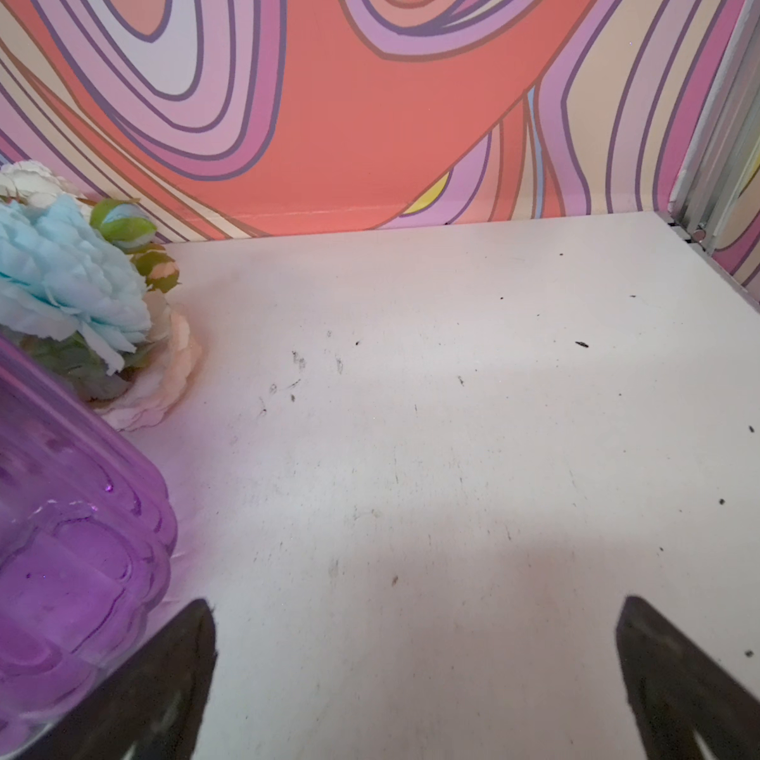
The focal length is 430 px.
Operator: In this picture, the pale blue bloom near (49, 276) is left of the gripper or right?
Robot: left
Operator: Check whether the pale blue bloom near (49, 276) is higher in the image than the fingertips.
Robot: yes
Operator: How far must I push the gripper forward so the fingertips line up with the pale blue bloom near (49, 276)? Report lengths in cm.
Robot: 10.6
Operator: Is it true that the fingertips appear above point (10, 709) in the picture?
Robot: yes
